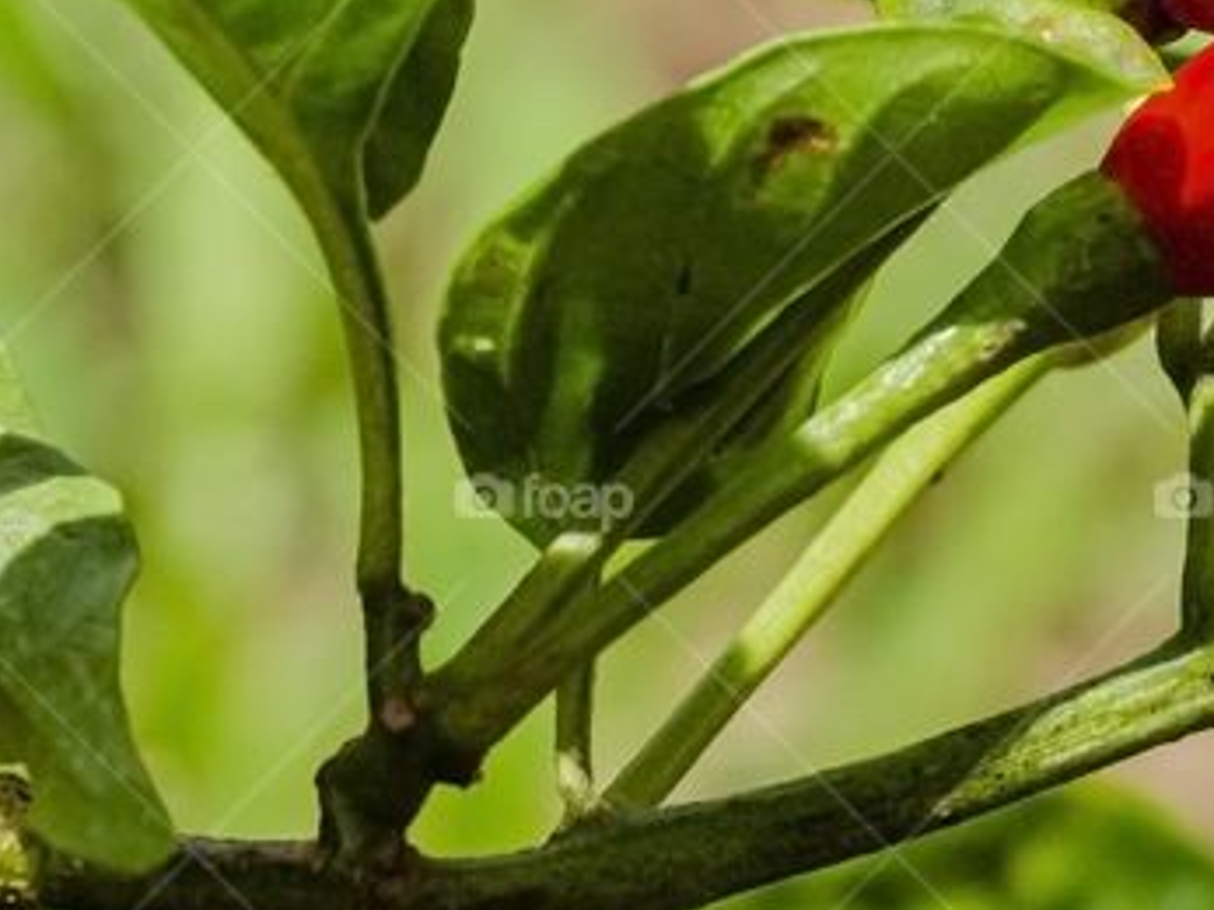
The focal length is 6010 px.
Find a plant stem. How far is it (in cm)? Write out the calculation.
Position in the image: (858, 425)
Edges: (327, 803), (1138, 229)
Apparent size = √((1138 - 327)² + (803 - 229)²) = 994 px
True size ≈ 4.0 cm
Depth = focal length · true size / apparent size = 6010 · 4.0 / 994 = 24.2 cm
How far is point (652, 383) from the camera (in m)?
0.244
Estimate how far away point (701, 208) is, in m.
0.239
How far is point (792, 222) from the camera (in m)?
0.238
